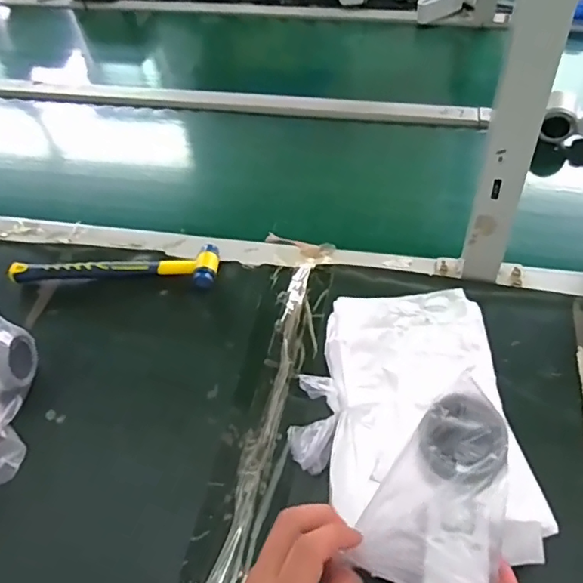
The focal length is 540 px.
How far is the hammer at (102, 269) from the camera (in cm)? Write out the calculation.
Opposite edges: (9, 265), (219, 265)
Physical size across the view ≈ 25.5 cm
Size in pixels = 219 − 9 = 210 px
Depth = focal length × physical size ÷ size in pixels = 540 × 25.5 ÷ 210 = 65.6 cm
